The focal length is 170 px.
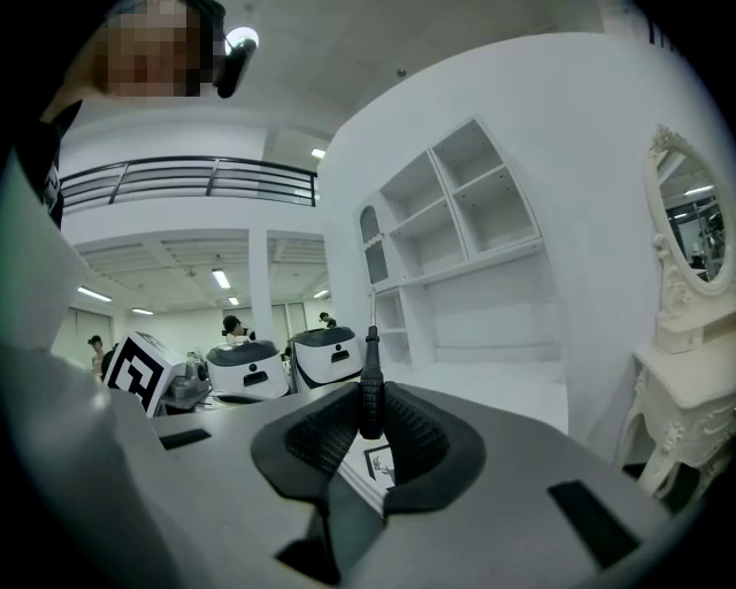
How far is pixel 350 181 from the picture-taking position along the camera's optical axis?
1902 millimetres

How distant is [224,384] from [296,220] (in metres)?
2.377

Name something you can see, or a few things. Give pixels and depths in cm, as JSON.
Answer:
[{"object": "screwdriver", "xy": [370, 385], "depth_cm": 10.3}]

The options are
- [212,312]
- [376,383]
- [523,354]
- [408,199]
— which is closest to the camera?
[376,383]

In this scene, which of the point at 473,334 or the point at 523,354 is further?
the point at 473,334

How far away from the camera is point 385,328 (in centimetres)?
129.6

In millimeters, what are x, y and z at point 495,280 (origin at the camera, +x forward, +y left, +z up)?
(822, -673, 84)

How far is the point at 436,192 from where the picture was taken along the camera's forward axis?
41.25 inches

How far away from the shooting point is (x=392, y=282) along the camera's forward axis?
1078 millimetres

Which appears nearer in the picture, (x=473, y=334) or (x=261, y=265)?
(x=473, y=334)

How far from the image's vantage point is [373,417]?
98 millimetres

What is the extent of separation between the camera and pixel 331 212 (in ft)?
7.644

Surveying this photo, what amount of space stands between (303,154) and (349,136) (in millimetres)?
1644

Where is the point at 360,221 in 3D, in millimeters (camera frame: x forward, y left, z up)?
(1321, 80, 592)

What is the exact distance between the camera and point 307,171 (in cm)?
284.5

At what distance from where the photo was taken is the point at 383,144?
4.582 feet

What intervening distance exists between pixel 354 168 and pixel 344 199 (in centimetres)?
40.3

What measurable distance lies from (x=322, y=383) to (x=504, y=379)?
1.280 m
